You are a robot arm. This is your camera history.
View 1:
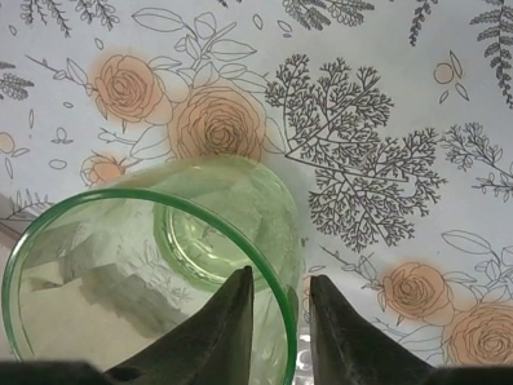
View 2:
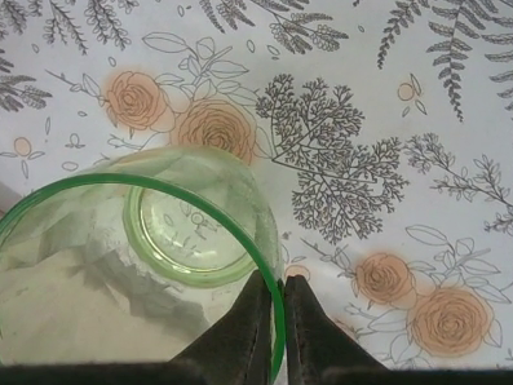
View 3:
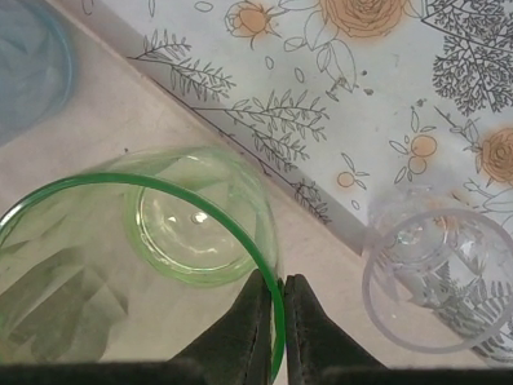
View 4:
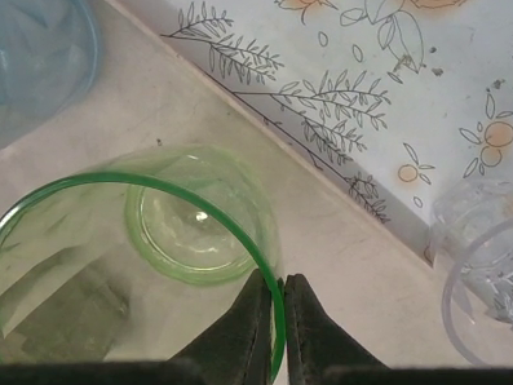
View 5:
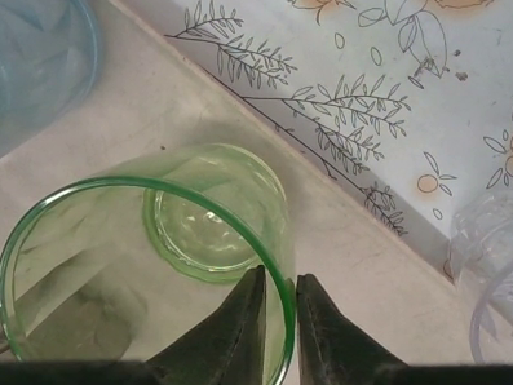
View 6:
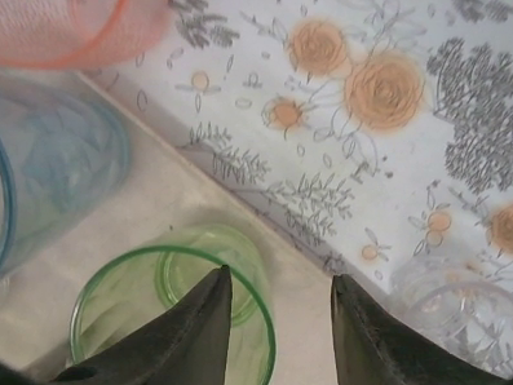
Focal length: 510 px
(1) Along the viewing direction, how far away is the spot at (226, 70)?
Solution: 27.6cm
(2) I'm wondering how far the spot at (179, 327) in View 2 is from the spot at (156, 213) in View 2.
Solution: 4.7cm
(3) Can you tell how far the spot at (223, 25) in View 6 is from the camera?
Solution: 27.2cm
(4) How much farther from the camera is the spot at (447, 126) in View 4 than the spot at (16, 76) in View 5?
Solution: 7.7cm
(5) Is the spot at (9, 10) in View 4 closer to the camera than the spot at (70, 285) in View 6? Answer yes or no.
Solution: yes
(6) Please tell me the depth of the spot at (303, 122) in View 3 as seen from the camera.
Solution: 25.4cm
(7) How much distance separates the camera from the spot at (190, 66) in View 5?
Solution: 20.5cm
